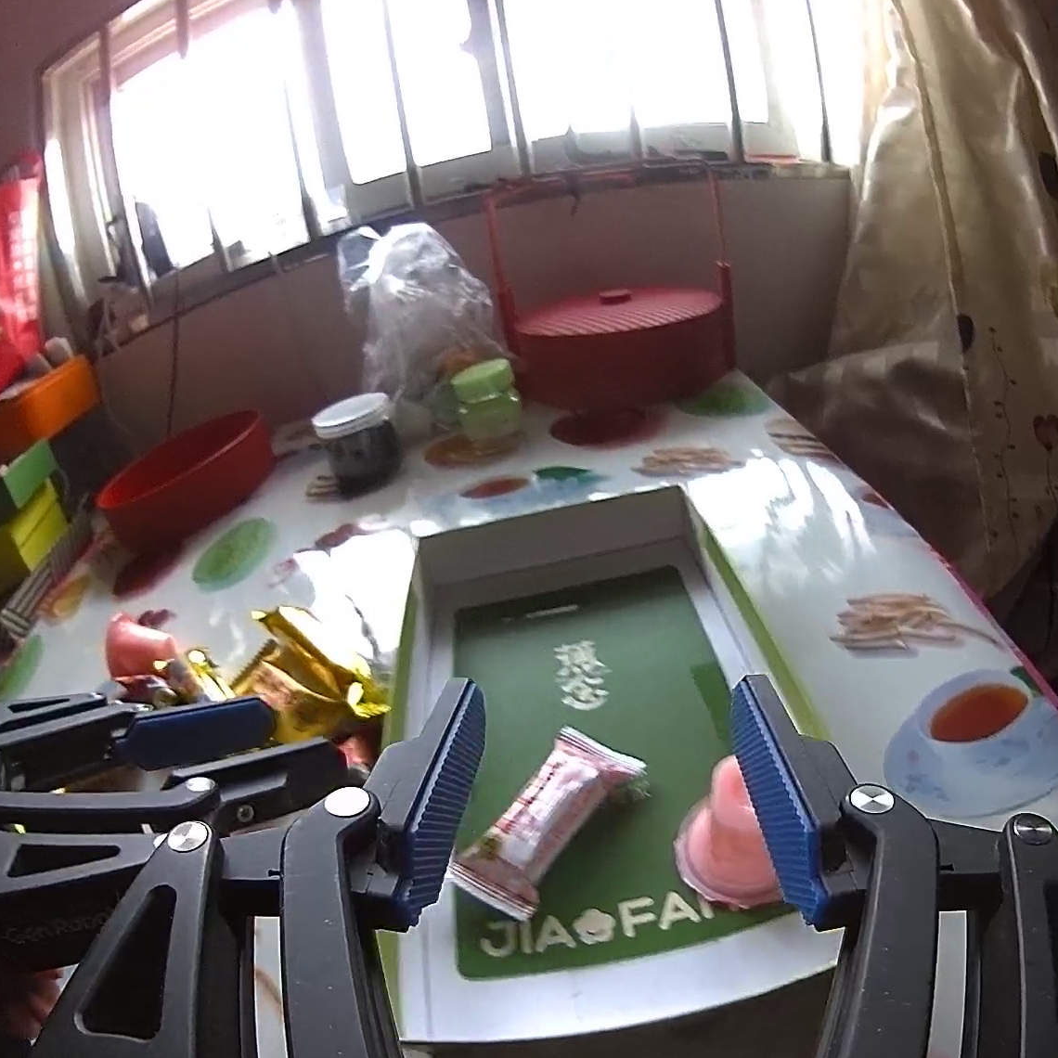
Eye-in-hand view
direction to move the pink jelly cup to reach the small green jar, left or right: left
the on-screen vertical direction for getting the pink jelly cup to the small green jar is up
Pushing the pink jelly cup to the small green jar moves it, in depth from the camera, farther
